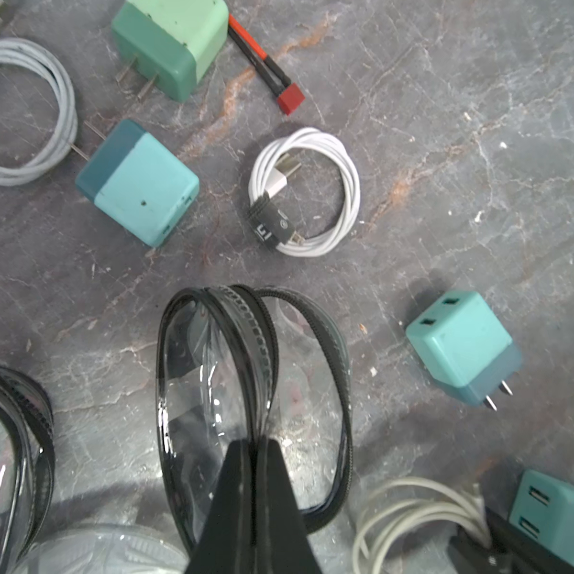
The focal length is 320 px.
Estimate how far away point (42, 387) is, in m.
0.171
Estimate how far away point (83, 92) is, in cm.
17.4
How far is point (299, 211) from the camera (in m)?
0.190
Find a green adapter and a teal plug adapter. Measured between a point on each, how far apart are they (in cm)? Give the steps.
Green adapter: pixel (171, 34), depth ≈ 15.4 cm
Teal plug adapter: pixel (136, 180), depth ≈ 15.2 cm
Offset across the image ≈ 6.8 cm
Depth offset = 15.4 - 15.2 = 0.2 cm
Straight-line distance = sqrt(offset across the image^2 + depth offset^2) = sqrt(6.8^2 + 0.2^2) = 6.8 cm
